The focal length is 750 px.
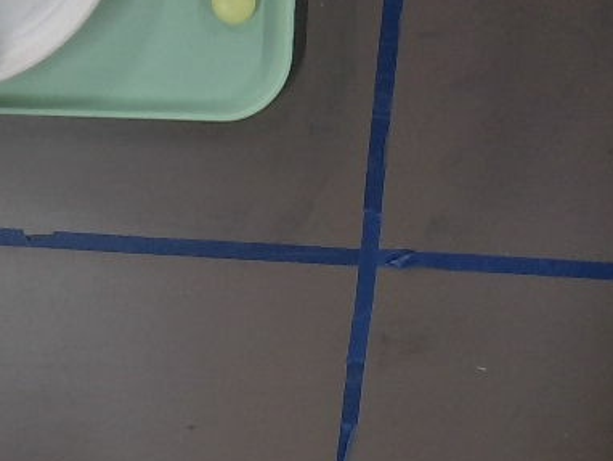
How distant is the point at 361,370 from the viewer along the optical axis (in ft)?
1.41

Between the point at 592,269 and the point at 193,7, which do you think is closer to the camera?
the point at 193,7

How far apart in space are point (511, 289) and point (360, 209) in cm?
9.8

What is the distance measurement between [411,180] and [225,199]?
0.10 metres

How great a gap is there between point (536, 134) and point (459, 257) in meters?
0.08

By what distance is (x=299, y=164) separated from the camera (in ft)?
1.32

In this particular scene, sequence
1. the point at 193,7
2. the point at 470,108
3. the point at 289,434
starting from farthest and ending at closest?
the point at 289,434, the point at 470,108, the point at 193,7

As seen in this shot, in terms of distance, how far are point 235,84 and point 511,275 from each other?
0.18 meters

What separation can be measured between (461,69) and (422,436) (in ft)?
0.69

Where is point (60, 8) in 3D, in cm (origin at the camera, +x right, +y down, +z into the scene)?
(-12.2, -11.0, 36.8)

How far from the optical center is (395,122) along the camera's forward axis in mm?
403

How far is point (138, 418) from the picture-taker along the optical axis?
1.391 feet

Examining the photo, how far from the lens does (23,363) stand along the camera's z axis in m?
0.41

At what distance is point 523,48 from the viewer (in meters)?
0.40

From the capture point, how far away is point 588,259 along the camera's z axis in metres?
0.43

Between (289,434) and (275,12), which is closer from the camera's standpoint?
(275,12)

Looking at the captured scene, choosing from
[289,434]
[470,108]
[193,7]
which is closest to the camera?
[193,7]

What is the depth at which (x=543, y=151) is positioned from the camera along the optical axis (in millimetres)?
413

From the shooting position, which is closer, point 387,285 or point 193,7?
point 193,7

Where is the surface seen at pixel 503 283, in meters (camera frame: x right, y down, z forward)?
(0.109, 0.030, 0.426)

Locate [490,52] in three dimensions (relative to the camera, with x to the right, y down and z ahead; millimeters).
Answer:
(94, -91, 400)

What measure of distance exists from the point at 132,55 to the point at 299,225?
12.5 cm

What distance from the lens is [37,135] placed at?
15.25 inches
